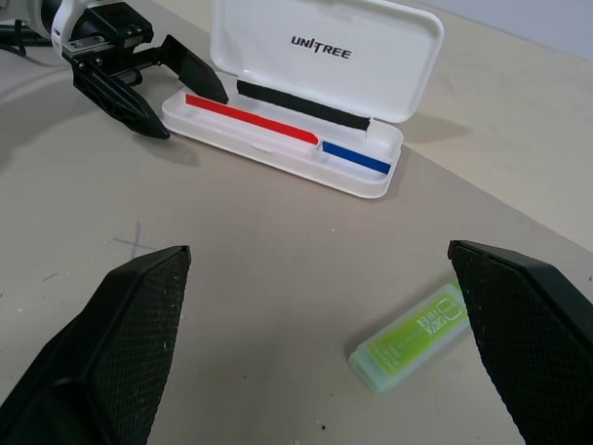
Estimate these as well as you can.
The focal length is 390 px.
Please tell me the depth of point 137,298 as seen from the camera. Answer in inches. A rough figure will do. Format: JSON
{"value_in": 3}
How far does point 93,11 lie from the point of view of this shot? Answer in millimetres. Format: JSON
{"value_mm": 275}
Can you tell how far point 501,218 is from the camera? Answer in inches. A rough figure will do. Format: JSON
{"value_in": 11}
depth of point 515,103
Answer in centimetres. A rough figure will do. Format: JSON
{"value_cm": 42}
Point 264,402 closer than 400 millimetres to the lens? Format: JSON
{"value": true}
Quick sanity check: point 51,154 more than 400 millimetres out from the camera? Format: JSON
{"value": false}
